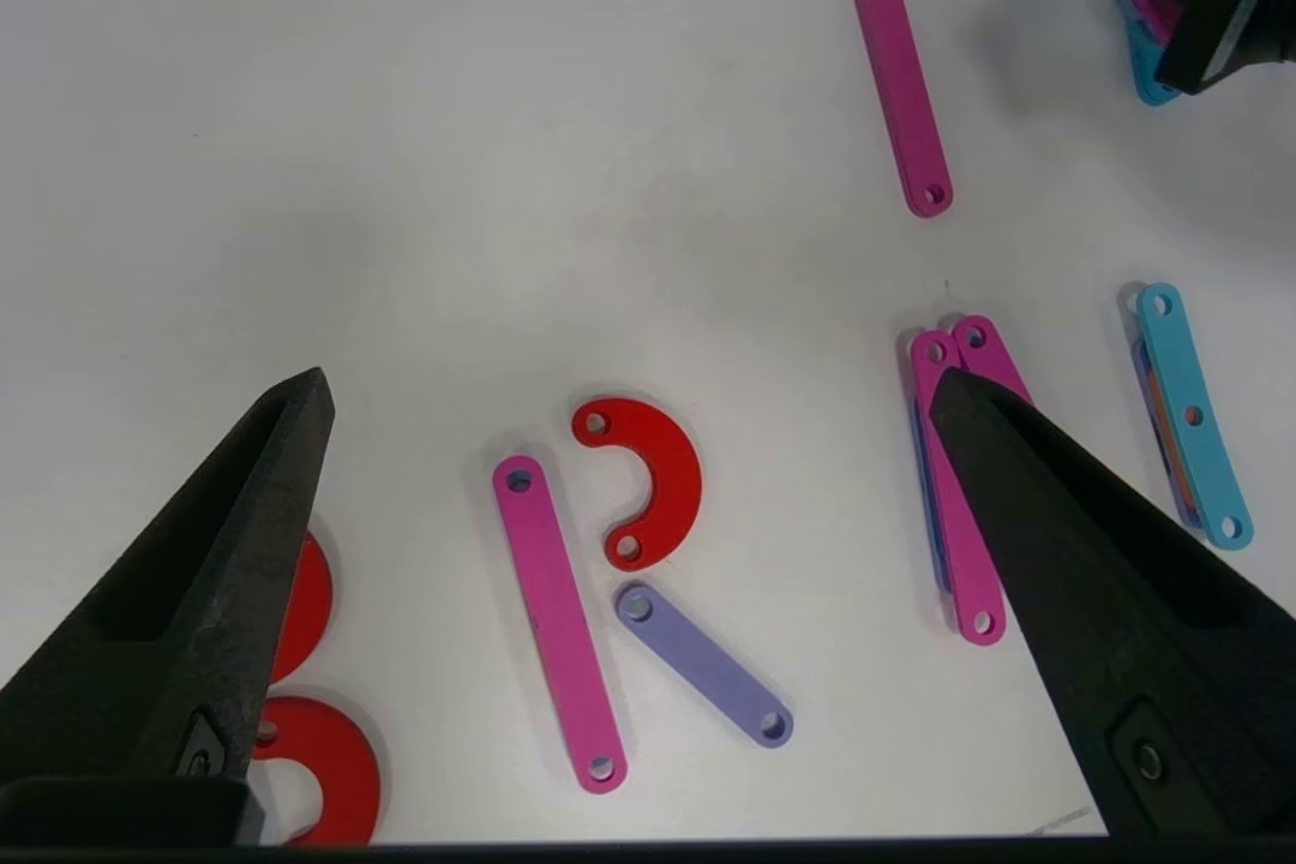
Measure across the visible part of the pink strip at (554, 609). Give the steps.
Real span ≈ 13.2 cm
Opposite edges: (511, 458), (606, 791)
Span in the image = √((606 − 511)² + (791 − 458)²) = 346 px
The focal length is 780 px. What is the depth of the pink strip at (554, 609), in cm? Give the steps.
Depth = focal length × real span ÷ span in the image = 780 × 13.2 ÷ 346 = 29.8 cm
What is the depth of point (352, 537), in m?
0.30
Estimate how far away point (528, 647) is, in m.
0.30
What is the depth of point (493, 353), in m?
0.31
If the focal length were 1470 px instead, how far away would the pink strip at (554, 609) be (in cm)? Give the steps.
Depth = focal length × real span ÷ span in the image = 1470 × 13.2 ÷ 346 = 56.1 cm
